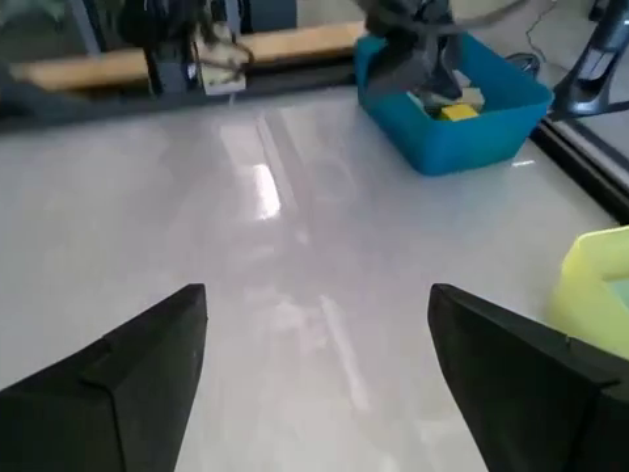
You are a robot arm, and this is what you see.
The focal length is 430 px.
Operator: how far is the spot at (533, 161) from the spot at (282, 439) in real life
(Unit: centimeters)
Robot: It's about 36.2 cm.
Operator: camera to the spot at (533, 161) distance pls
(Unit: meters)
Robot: 0.447 m, roughly.
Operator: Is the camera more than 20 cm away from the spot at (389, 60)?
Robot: yes
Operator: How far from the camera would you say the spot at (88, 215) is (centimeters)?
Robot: Roughly 38.5 cm from the viewpoint.
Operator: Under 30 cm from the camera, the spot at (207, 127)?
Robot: no
